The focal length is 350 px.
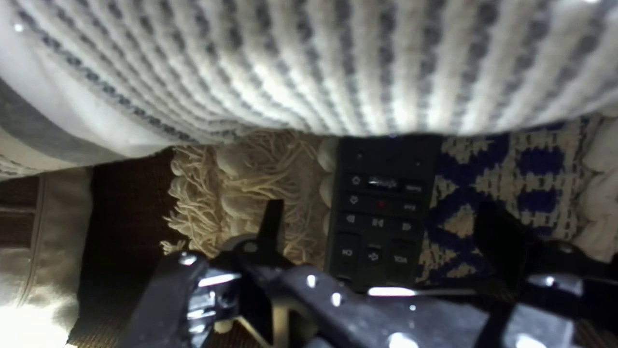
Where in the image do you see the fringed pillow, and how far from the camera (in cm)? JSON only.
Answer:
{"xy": [451, 217], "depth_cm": 18.3}

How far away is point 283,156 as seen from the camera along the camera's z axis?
7.10 inches

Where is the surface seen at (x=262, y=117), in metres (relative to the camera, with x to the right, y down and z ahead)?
(-0.013, -0.016, 0.096)

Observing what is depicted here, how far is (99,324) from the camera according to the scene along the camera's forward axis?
0.792 ft

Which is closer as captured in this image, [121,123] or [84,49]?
[84,49]

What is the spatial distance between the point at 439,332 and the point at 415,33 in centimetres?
6.6

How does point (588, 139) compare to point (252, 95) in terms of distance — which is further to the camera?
point (588, 139)

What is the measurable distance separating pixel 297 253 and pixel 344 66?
139 mm

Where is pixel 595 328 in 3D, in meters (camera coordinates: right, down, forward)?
(0.139, 0.075, 0.173)

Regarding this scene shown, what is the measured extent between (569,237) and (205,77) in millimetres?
188

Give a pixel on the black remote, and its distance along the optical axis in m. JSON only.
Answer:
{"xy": [376, 248], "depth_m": 0.176}

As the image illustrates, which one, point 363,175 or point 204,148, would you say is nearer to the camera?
point 363,175

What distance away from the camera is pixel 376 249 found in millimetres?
177

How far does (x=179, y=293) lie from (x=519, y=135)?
0.520ft

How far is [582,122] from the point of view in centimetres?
15.8

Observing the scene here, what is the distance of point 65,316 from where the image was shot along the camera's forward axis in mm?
224

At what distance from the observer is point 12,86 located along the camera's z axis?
0.317 ft

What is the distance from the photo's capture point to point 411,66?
6.2cm

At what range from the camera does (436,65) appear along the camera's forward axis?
0.061 metres
